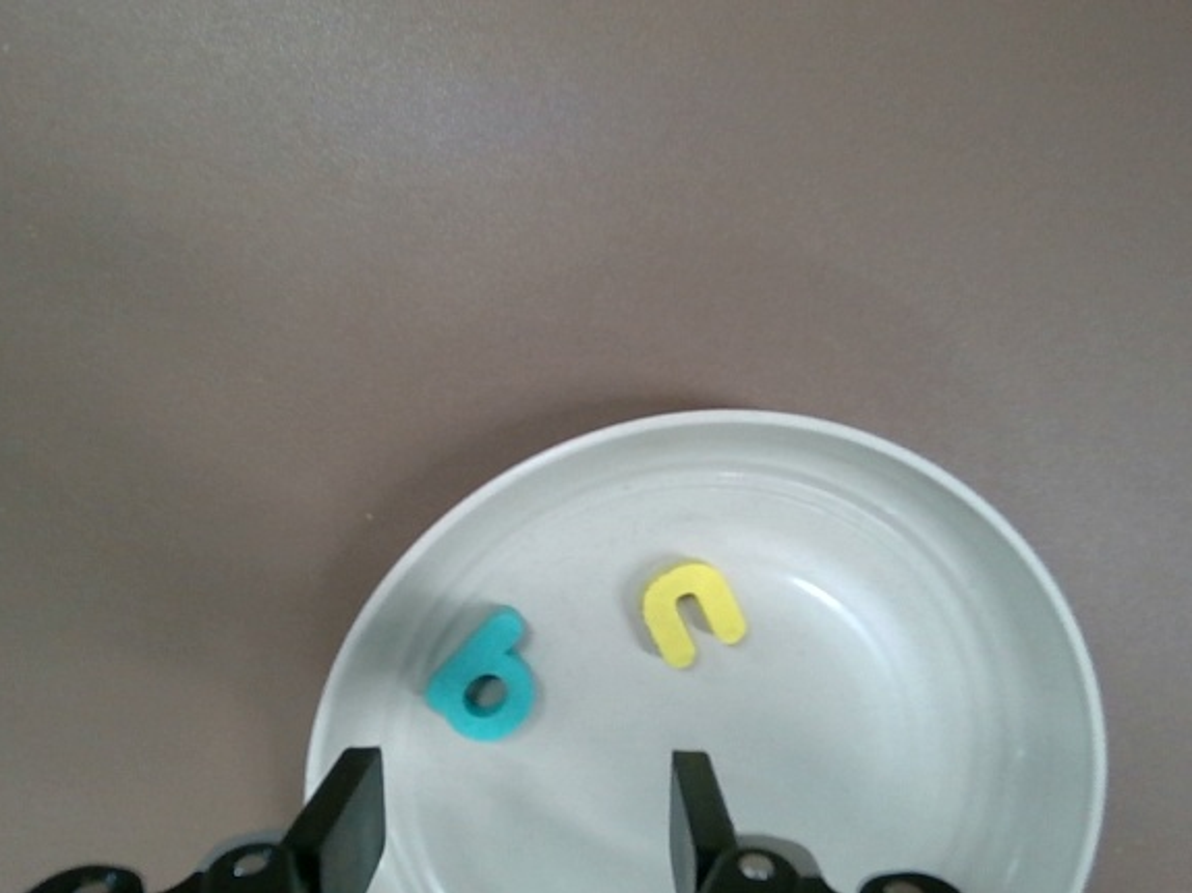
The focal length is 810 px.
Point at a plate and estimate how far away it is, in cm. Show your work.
Pixel: (902, 719)
Endpoints: (314, 728), (1091, 669)
Size in pixels = sqrt((1091 - 314)^2 + (728 - 669)^2) = 779 px
True size: about 19.0 cm
Distance = focal length * true size / size in pixels = 810 * 19.0 / 779 = 19.8 cm
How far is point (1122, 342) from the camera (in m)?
0.21
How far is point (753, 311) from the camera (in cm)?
20.4
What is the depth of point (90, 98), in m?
0.19
